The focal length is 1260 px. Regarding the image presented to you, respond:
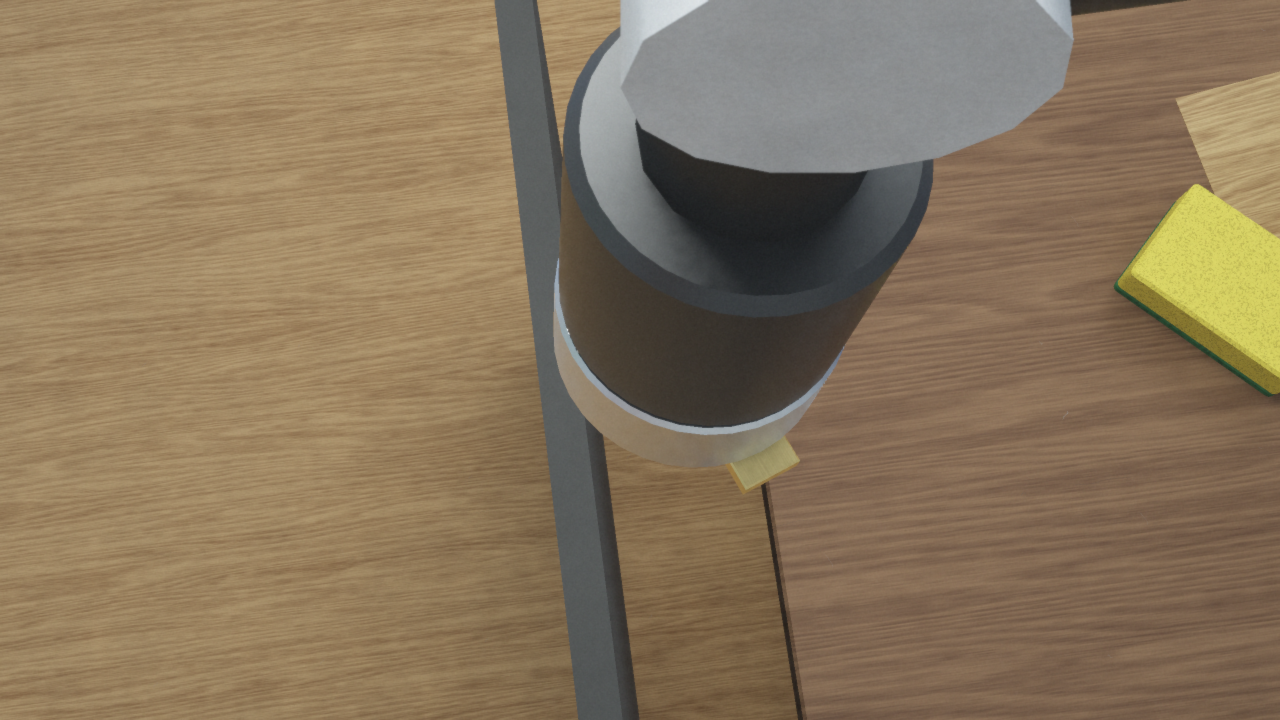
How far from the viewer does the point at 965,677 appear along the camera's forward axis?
0.71 metres

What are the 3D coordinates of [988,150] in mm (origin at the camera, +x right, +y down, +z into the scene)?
(218, -131, 785)

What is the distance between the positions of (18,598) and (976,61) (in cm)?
145.6

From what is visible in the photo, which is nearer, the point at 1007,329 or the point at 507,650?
the point at 1007,329

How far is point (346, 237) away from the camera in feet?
4.88

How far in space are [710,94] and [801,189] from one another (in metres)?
0.05

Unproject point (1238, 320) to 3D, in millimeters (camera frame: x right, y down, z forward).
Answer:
(345, -23, 724)

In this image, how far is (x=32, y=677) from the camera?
4.474ft

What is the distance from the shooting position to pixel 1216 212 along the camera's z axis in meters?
0.74

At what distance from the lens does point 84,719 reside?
1.35 metres

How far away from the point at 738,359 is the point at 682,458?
72 mm

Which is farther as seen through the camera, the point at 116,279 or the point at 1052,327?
the point at 116,279

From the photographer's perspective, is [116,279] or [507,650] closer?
[507,650]

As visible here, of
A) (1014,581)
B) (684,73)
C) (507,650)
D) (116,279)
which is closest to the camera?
(684,73)

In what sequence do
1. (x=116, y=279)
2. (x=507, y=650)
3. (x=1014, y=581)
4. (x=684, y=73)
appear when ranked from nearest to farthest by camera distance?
1. (x=684, y=73)
2. (x=1014, y=581)
3. (x=507, y=650)
4. (x=116, y=279)

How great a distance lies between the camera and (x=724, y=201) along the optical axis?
0.721 ft

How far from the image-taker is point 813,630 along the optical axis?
28.09 inches

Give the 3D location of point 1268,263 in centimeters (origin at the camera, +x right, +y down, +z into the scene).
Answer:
(36.7, -5.6, 73.3)

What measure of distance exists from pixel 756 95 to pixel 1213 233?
65.4 centimetres

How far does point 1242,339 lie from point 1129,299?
0.07 meters

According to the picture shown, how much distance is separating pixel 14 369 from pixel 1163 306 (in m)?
1.25

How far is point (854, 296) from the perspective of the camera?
235mm

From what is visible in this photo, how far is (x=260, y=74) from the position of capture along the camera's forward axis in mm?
1540
